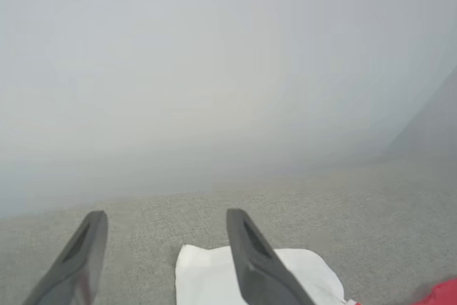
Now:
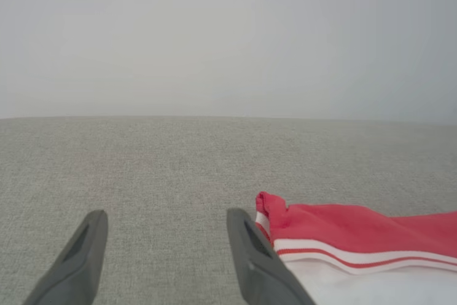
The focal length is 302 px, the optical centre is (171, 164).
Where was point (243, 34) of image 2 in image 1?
[190, 87]
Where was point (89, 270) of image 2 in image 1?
on the gripper
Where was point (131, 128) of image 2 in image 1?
[34, 281]
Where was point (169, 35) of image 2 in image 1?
[88, 85]
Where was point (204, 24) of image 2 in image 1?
[138, 74]
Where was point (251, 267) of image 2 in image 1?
on the gripper
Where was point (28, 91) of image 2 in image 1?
out of view
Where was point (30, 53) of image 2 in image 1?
out of view
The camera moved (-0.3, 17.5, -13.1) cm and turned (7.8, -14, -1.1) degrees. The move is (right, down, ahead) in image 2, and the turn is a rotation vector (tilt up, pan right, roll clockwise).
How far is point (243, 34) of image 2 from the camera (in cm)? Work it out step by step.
In image 1: (190, 87)
Lens distortion: small
Without the rotation = (190, 87) rotated by (-7.8, 14, 1.1) degrees = (267, 128)
Parallax in y = 128 - 34 = 94 px
Pixels from centre = 128 - 164 = -36 px
Depth = (focal length * move down - pixels from centre * move ahead) / parallax = (302 * 17.5 - (-36) * (-13.1)) / 94 = (5285 - 471.6) / 94 = 4813.4 / 94 = 51.2 cm
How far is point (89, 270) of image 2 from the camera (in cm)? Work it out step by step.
In image 1: it moves with the camera, so can't triangulate
Estimated depth ~ 8.0 cm
